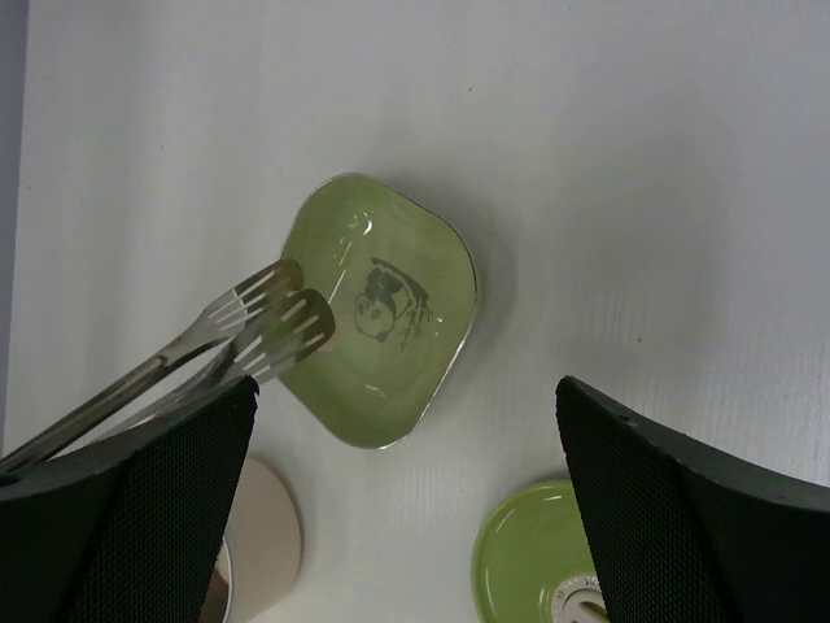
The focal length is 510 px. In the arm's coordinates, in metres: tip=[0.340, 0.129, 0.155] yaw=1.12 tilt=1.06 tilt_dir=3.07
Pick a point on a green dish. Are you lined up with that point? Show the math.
Green dish: pixel (391, 266)
Spot straight below the gripper: (550, 371)
Gap right in the image ≈ -0.099 m
Gap up in the image ≈ 0.062 m
Image right, in the arm's axes = (cos(yaw), sin(yaw)) = (cos(1.12), sin(1.12)) = (0.436, 0.900)
Image up, in the arm's axes = (-sin(yaw), cos(yaw)) = (-0.900, 0.436)
Move = gap right * image right + gap up * image up = -0.099 * (0.436, 0.900) + 0.062 * (-0.900, 0.436) = (-0.099, -0.062) m
Target = tip + move = (0.340, 0.129) + (-0.099, -0.062) = (0.241, 0.067) m
Length of the move = sqrt((-0.099)^2 + (-0.062)^2) = 0.117 m
Lined up (within 0.02 m)? 0.117 >= 0.02, so no
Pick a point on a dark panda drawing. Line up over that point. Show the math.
Dark panda drawing: pixel (393, 301)
Spot straight below the gripper: (550, 371)
Gap right in the image ≈ -0.098 m
Gap up in the image ≈ 0.040 m
Image right, in the arm's axes = (cos(yaw), sin(yaw)) = (cos(1.12), sin(1.12)) = (0.436, 0.900)
Image up, in the arm's axes = (-sin(yaw), cos(yaw)) = (-0.900, 0.436)
Move = gap right * image right + gap up * image up = -0.098 * (0.436, 0.900) + 0.040 * (-0.900, 0.436) = (-0.079, -0.071) m
Target = tip + move = (0.340, 0.129) + (-0.079, -0.071) = (0.261, 0.058) m
Length of the move = sqrt((-0.079)^2 + (-0.071)^2) = 0.106 m
Lined up already (within 0.02 m)? 0.106 >= 0.02, so no
